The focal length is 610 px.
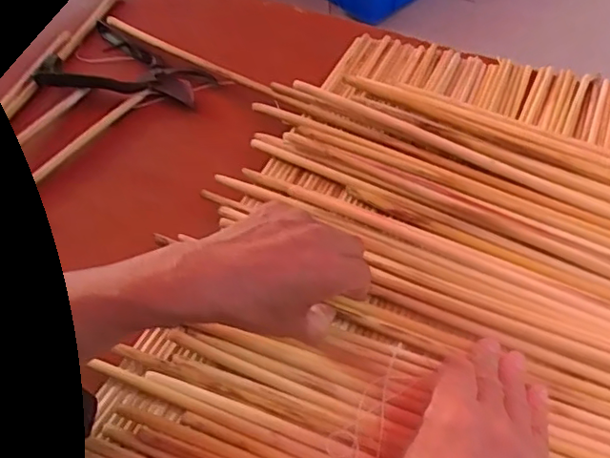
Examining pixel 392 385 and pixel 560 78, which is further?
pixel 560 78

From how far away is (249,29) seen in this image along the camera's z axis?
2.425ft

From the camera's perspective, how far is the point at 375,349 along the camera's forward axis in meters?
0.430

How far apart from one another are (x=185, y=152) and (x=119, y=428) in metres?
0.276

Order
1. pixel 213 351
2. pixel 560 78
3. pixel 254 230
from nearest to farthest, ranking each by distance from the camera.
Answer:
pixel 254 230
pixel 213 351
pixel 560 78

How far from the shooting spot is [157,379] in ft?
1.406

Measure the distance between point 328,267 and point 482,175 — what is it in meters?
0.201

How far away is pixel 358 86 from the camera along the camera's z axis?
0.591m

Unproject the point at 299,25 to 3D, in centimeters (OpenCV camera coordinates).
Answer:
(-0.6, -24.1, 71.8)

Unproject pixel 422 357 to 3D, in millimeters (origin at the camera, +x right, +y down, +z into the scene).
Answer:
(83, 90, 425)

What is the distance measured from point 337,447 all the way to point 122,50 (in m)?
0.502

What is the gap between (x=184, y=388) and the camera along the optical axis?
16.61 inches

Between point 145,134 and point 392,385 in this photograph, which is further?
point 145,134

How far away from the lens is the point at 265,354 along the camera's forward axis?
1.423ft

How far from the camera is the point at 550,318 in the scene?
0.432 meters

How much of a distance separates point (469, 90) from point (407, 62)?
7.3cm

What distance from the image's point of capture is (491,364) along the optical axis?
399mm

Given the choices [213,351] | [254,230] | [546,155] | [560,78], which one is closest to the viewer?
[254,230]

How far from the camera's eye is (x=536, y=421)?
0.373m

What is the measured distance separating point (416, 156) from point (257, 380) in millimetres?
245

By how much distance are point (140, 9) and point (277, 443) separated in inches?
23.12

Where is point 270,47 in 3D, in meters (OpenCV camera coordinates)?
(-0.042, -0.218, 0.728)

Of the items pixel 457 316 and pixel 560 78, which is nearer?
pixel 457 316
